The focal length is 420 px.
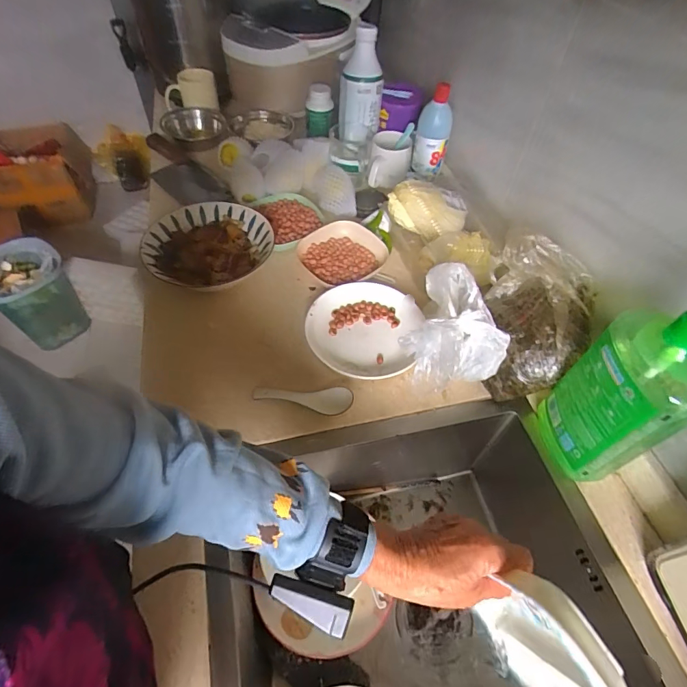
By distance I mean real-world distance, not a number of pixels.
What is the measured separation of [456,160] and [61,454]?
0.877 meters

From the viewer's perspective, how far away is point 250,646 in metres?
0.563

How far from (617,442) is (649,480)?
111mm

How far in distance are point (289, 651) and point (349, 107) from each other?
0.896 m

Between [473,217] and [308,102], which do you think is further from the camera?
[308,102]

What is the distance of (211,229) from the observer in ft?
2.356

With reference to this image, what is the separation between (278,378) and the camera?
1.987ft

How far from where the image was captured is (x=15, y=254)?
1582 mm

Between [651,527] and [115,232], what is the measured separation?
7.843 ft

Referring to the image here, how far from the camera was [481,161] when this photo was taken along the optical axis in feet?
2.861

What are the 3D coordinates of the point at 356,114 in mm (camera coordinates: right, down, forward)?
(26, -448, 815)

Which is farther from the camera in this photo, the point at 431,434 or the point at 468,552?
the point at 431,434

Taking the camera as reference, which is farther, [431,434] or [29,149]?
[29,149]

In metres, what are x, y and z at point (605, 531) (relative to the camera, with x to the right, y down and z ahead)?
(0.309, 0.222, 0.491)

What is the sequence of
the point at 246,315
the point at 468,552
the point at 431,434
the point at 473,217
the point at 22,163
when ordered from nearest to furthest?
the point at 468,552 < the point at 431,434 < the point at 246,315 < the point at 473,217 < the point at 22,163

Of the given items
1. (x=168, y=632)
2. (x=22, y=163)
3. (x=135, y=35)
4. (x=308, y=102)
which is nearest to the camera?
(x=168, y=632)

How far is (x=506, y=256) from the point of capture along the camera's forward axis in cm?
53.1

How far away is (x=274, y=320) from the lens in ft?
2.185

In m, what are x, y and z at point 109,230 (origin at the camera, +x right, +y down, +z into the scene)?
(-1.205, -0.581, 2.146)

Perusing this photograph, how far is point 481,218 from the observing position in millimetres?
749

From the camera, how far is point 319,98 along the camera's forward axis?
0.911m

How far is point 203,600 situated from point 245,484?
0.207 metres

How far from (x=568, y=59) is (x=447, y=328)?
39.2 centimetres
